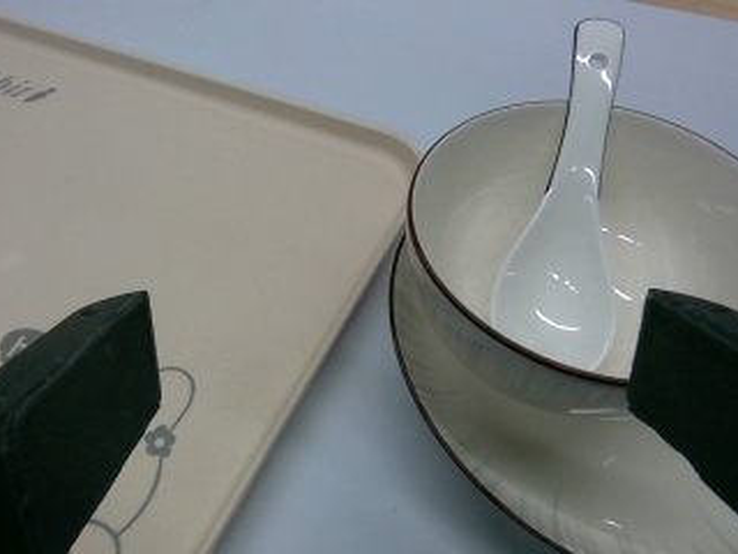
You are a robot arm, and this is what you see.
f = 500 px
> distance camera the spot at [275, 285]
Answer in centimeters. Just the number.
22.1
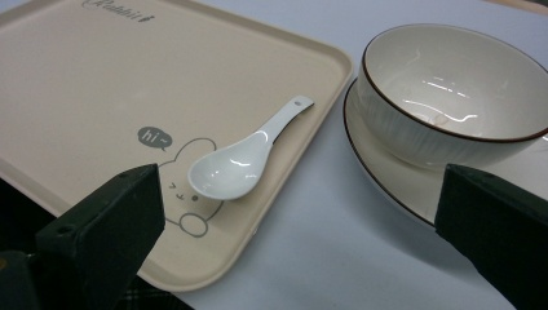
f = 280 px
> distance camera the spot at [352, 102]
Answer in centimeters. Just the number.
21.8
